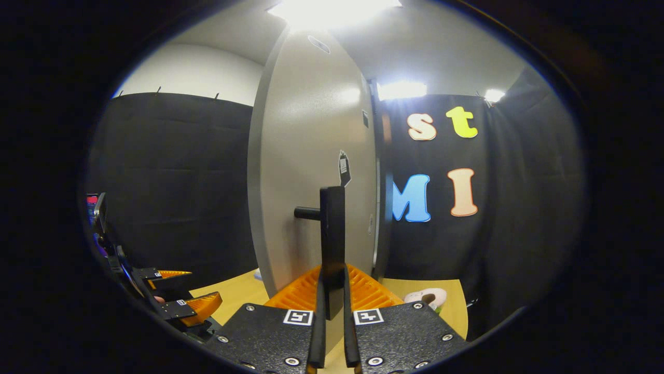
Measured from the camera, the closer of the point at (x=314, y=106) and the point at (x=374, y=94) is the point at (x=314, y=106).
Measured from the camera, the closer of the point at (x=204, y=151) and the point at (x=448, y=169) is the point at (x=204, y=151).
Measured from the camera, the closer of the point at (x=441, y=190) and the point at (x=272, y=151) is the point at (x=272, y=151).
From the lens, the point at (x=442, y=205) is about twenty-nine inches away.
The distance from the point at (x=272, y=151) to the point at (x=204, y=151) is twenty-five inches.
